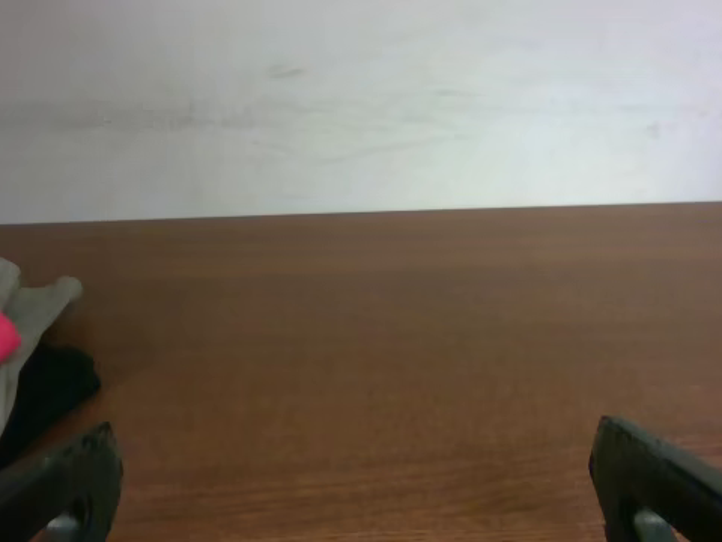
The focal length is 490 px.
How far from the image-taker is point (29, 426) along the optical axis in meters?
0.306

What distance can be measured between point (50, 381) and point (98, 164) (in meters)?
0.351

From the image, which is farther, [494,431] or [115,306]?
[115,306]

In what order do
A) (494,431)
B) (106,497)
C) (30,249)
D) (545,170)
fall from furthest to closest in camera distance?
1. (545,170)
2. (30,249)
3. (494,431)
4. (106,497)

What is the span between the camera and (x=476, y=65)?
55.8 cm

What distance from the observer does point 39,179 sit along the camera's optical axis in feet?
1.967

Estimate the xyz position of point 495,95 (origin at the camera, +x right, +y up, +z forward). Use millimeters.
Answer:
(159, 207, 576)

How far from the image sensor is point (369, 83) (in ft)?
1.847

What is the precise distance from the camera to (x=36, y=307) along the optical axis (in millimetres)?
388

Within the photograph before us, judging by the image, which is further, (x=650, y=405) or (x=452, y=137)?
(x=452, y=137)

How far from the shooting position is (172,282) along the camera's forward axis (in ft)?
1.600

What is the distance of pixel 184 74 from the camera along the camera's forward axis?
549 mm

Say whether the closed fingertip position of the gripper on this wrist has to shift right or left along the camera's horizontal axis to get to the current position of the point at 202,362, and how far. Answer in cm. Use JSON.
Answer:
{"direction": "left", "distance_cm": 12.3}

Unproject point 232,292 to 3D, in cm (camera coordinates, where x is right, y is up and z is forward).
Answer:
(-12.4, -2.1, 46.9)

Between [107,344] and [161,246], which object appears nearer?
[107,344]

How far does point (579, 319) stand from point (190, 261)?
1.285 feet

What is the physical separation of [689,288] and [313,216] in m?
0.419

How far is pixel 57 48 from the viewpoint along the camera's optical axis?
530mm

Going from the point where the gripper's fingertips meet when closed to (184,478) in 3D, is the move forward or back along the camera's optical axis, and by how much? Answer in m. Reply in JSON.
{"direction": "forward", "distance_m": 0.192}

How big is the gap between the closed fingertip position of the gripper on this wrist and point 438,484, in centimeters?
21.4

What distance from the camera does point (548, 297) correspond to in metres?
0.455

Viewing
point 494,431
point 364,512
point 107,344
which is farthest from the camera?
point 107,344

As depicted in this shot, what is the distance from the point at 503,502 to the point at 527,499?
1.4 cm

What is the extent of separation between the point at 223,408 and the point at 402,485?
0.134 metres

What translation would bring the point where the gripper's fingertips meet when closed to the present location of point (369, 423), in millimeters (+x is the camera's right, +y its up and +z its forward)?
(6, -67, 229)

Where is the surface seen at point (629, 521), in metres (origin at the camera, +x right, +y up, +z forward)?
(0.046, -0.043, 0.084)

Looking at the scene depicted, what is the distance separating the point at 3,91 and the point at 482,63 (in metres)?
0.545
